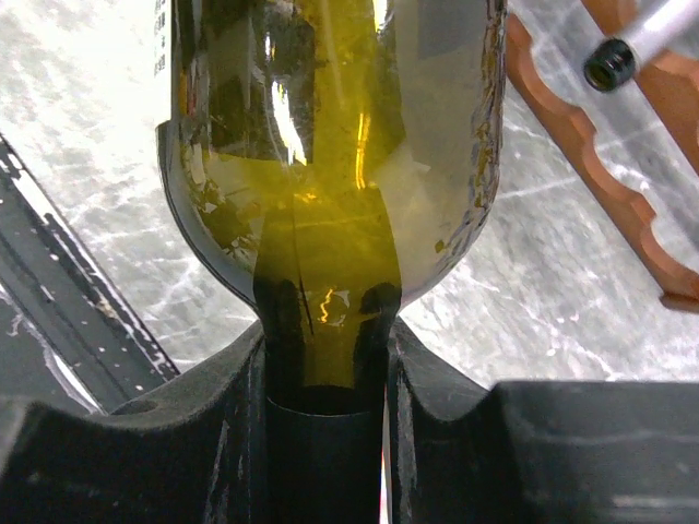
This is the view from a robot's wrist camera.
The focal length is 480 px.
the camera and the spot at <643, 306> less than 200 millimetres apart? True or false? false
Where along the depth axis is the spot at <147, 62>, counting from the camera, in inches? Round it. ~14 inches
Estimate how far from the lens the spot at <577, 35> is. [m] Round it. ~0.44 metres
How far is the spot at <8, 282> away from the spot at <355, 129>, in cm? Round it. ~37 centimetres
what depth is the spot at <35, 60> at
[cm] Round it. ~35 centimetres
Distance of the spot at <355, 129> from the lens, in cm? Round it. ~8 centimetres
